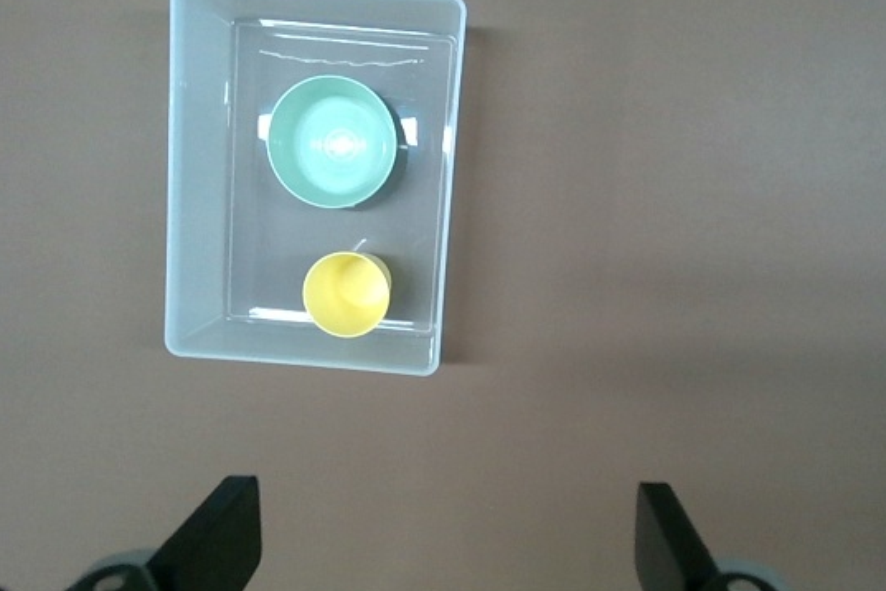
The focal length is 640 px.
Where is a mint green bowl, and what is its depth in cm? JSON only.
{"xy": [332, 129], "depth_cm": 63.1}
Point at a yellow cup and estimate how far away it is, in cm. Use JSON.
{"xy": [347, 284], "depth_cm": 61.2}
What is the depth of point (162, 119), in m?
0.628
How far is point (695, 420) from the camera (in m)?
0.672
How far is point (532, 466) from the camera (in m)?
0.678
